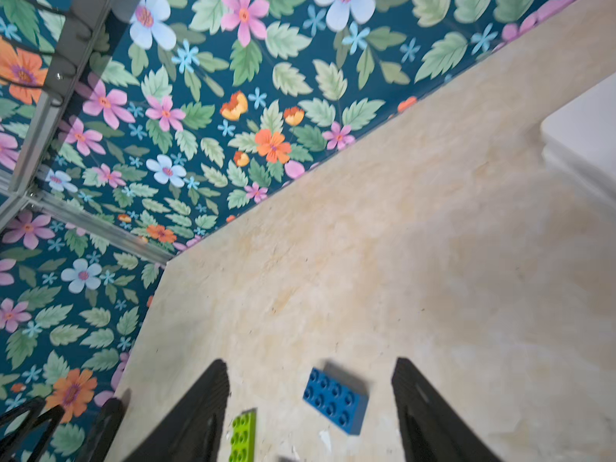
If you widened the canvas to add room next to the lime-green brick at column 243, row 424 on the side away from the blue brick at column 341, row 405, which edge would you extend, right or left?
left
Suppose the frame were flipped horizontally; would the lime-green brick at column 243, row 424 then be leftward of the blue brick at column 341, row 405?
no
